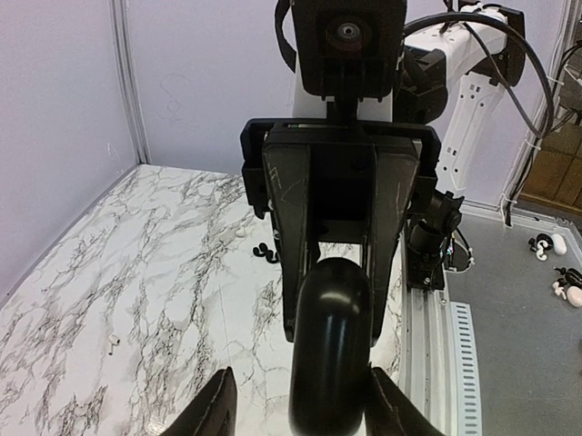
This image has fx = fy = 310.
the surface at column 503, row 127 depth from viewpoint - 21.9 inches
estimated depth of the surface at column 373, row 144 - 5.1 inches
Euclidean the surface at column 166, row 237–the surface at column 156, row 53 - 18.8 inches
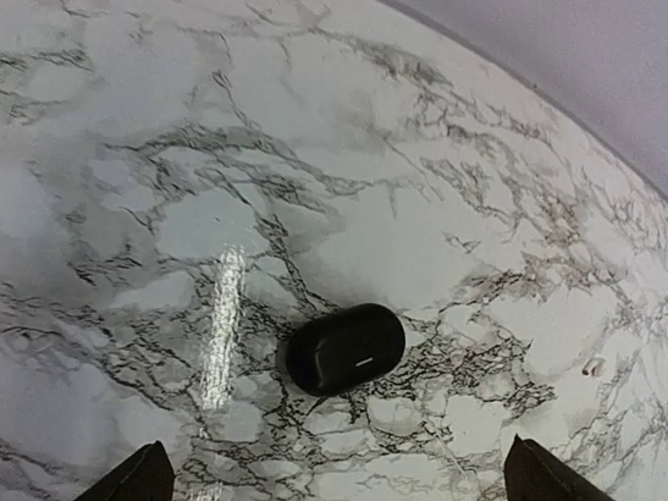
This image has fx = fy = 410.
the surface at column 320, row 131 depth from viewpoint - 9.9 inches
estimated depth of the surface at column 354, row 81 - 10.9 inches
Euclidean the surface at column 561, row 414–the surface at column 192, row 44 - 15.4 inches
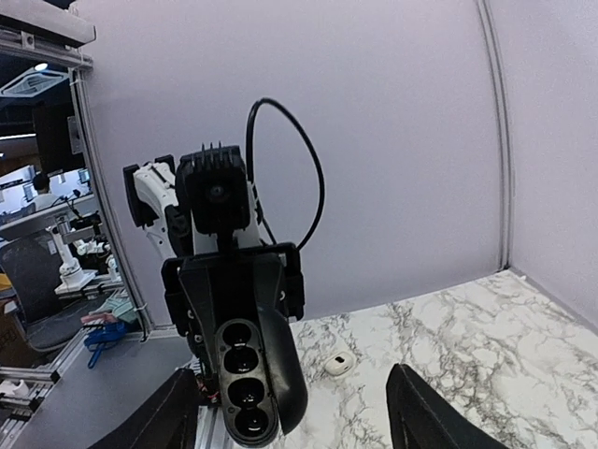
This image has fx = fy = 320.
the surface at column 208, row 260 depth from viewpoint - 8.4 inches
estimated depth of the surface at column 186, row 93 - 25.5 inches
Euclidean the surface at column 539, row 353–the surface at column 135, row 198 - 30.7 inches
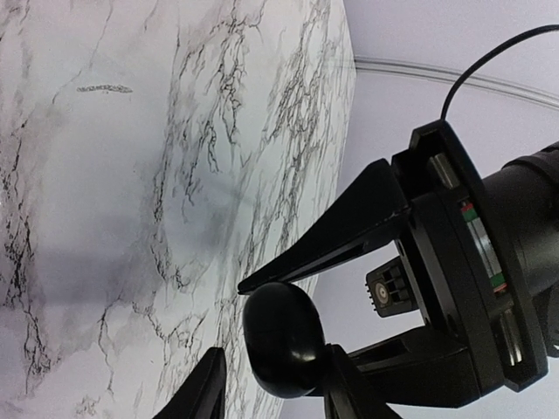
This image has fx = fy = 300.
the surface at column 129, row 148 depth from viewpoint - 4.8 inches
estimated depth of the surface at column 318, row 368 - 3.2 inches
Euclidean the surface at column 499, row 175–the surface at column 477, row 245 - 1.6 inches
